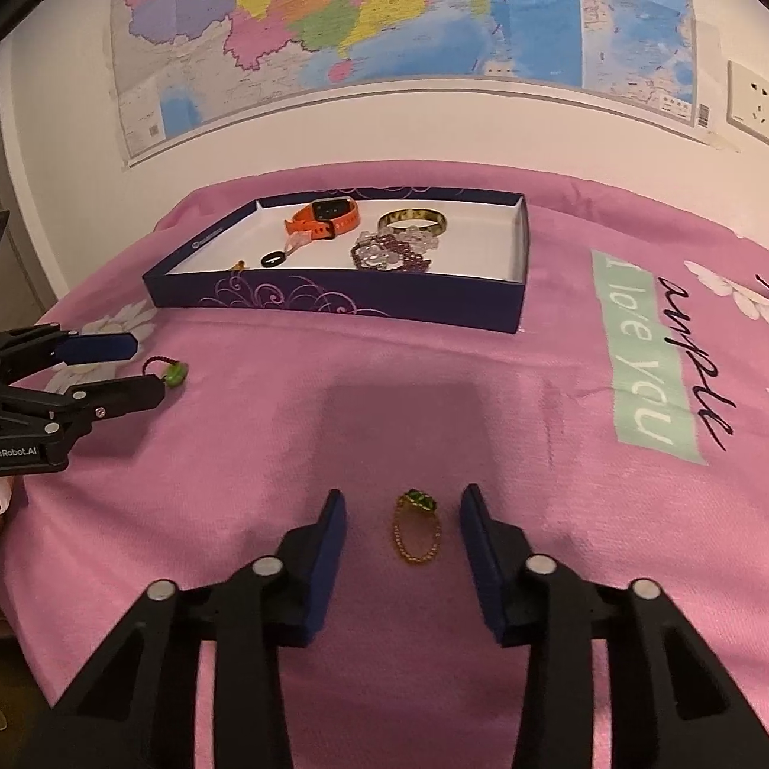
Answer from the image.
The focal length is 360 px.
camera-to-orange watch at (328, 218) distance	13 inches
